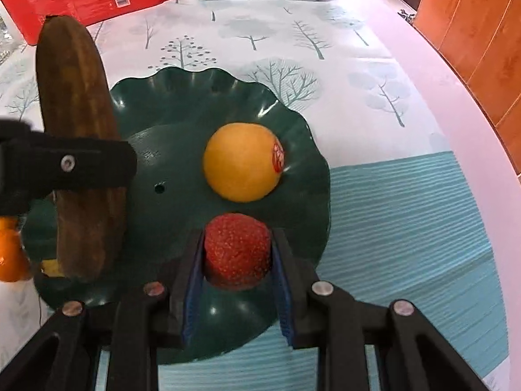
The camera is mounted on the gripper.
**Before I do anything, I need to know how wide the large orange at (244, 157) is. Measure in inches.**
2.1 in or so.

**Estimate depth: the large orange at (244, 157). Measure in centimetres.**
Roughly 16.6 cm.

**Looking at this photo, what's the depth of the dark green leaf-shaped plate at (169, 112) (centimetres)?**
The camera is 23.9 cm from the dark green leaf-shaped plate at (169, 112).

